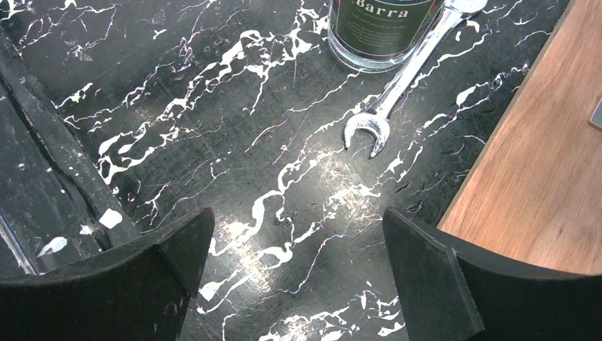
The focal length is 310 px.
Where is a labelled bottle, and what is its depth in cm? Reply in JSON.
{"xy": [377, 28], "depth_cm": 23.4}
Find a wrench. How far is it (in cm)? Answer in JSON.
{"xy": [370, 120], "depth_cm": 30.3}
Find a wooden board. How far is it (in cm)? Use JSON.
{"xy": [525, 209], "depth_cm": 27.8}
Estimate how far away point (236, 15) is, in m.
0.324
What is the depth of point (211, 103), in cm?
31.2
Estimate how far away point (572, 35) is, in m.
0.299
